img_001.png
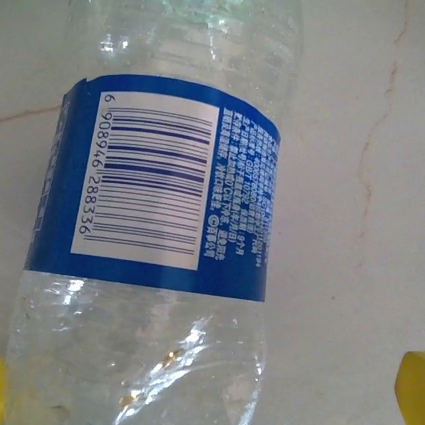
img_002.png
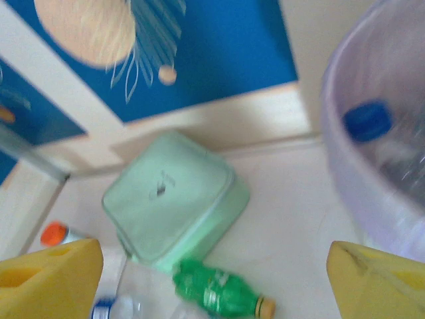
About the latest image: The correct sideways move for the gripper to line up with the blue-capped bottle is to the right.
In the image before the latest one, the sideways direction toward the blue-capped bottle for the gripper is left.
